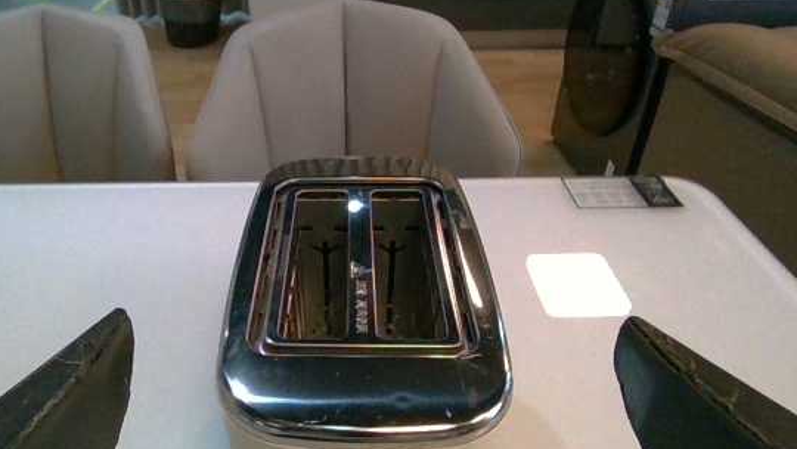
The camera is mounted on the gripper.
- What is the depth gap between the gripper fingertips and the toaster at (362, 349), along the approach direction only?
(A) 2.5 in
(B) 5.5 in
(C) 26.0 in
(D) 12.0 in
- (B) 5.5 in
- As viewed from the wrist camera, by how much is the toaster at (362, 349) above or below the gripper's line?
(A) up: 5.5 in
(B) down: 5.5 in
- (B) down: 5.5 in
